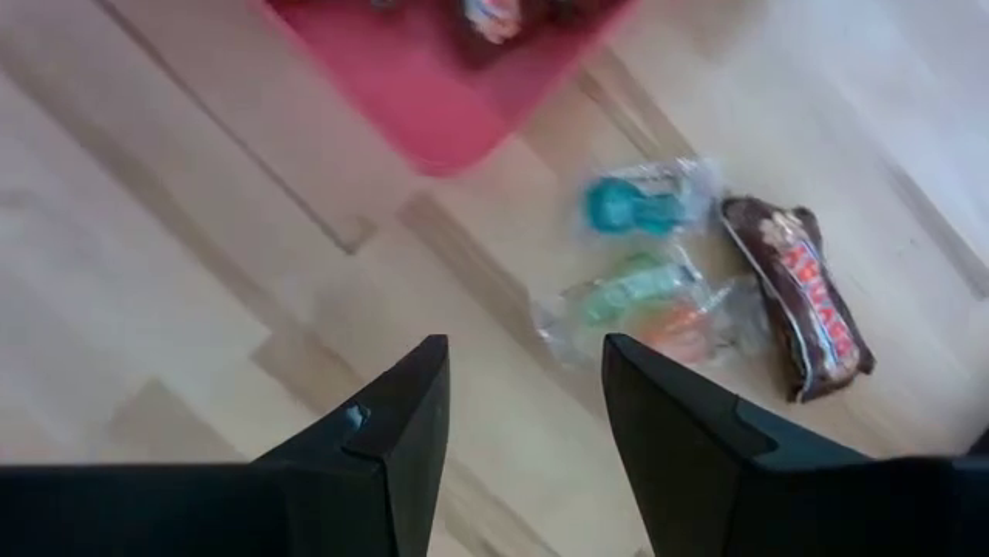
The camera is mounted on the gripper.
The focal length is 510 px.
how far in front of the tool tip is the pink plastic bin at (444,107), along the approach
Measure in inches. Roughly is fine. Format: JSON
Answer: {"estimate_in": 5}
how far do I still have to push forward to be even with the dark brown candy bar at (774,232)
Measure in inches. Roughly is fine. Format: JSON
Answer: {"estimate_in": 4}
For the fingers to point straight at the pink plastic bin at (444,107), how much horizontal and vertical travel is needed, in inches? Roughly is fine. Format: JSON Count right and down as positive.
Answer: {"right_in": -1, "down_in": -2}
